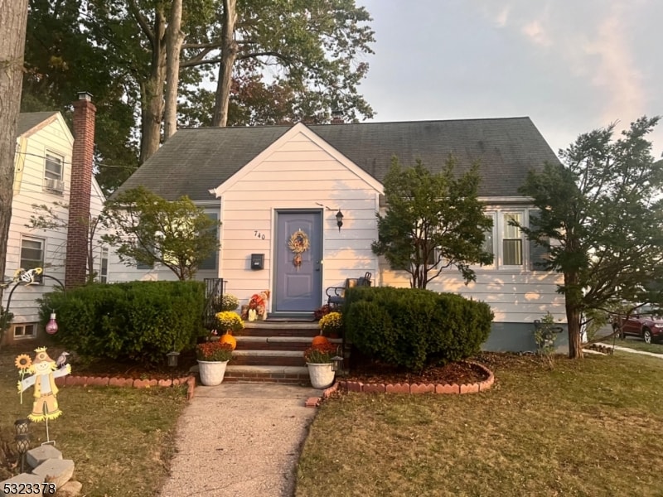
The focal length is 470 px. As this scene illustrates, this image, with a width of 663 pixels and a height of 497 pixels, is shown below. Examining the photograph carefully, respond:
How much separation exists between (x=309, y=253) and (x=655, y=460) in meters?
7.01

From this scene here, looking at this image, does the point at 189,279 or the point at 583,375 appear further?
the point at 189,279

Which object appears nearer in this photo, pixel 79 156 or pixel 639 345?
pixel 79 156

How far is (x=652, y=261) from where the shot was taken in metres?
8.26

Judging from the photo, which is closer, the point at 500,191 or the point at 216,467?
the point at 216,467

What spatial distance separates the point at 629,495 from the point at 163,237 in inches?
330

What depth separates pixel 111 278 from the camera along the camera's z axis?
11250mm

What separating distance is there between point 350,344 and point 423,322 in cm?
154

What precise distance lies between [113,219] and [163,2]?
14.6 metres

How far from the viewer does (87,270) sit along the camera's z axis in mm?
13125

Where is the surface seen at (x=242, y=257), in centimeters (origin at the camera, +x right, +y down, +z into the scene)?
(-191, 19, 1011)

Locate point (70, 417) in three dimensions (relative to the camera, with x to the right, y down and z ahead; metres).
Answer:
(-2.88, 1.87, 5.21)

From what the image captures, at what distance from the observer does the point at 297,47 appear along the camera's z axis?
69.9 ft

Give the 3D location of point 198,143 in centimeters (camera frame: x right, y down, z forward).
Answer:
(-380, -299, 1346)

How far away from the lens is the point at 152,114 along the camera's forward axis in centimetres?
2119

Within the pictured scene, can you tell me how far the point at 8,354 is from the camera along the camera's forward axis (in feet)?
33.8

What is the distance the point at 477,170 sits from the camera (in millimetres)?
9898

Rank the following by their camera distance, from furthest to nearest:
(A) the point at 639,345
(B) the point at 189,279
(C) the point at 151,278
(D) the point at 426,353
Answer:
(A) the point at 639,345, (C) the point at 151,278, (B) the point at 189,279, (D) the point at 426,353

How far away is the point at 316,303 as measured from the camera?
9.91 meters

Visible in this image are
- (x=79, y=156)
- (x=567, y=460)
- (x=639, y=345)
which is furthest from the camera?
(x=639, y=345)

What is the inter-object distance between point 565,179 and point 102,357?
8.60 m

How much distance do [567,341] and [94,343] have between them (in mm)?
8823

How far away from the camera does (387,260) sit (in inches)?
377
